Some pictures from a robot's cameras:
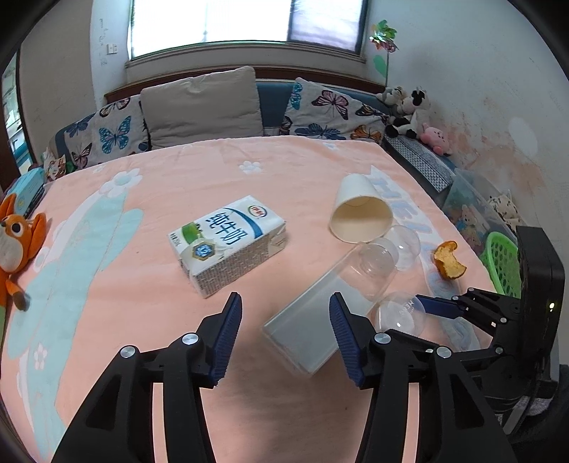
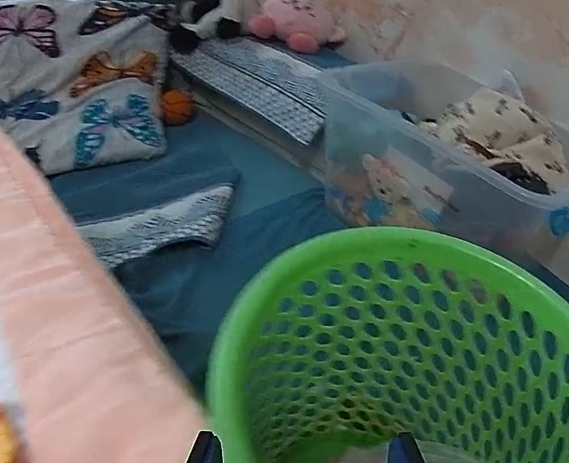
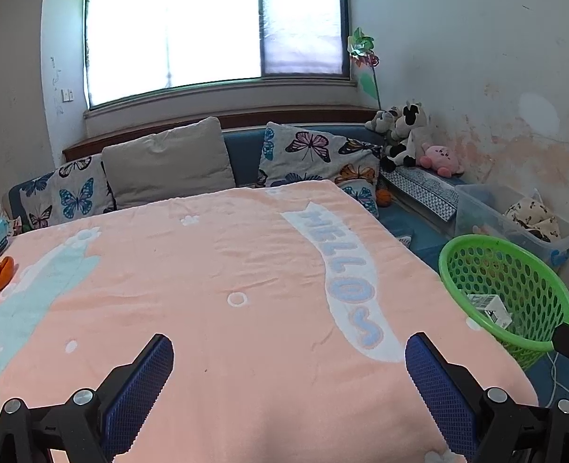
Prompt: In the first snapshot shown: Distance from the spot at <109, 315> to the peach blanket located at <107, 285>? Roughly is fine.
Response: 4 centimetres

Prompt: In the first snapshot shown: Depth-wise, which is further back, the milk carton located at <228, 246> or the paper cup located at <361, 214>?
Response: The paper cup

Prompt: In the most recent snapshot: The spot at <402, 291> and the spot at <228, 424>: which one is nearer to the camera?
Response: The spot at <228, 424>

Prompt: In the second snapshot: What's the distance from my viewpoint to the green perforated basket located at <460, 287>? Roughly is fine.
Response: 35 centimetres

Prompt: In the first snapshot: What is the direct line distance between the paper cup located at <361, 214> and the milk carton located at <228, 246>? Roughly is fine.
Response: 15 centimetres

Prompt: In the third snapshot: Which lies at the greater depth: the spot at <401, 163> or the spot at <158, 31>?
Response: The spot at <158, 31>

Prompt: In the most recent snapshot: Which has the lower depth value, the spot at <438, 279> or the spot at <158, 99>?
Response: The spot at <438, 279>

